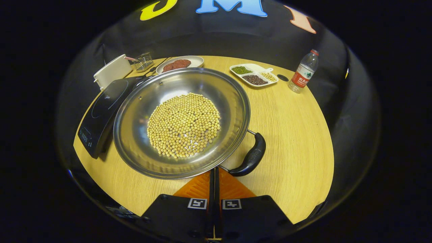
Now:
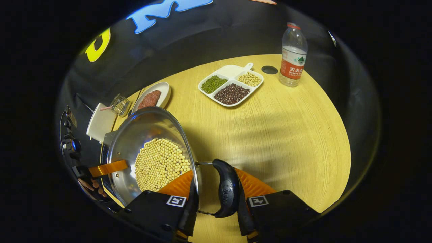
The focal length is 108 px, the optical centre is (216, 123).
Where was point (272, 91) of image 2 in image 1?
[282, 89]
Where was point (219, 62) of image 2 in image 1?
[245, 60]
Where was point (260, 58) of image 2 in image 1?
[277, 68]
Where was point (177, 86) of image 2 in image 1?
[207, 63]
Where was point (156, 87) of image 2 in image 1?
[188, 58]
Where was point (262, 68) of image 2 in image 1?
[277, 75]
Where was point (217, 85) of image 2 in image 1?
[244, 72]
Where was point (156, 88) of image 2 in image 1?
[188, 58]
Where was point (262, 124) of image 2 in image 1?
[272, 103]
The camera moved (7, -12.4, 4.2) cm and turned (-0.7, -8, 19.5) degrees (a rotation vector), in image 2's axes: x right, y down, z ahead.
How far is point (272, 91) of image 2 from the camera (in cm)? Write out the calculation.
Same point in image 1: (282, 89)
Lens distortion: too large to triangulate
Depth: about 24.0 cm
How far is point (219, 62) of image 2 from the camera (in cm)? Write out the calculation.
Same point in image 1: (245, 60)
Lens distortion: too large to triangulate
Depth: about 40.2 cm
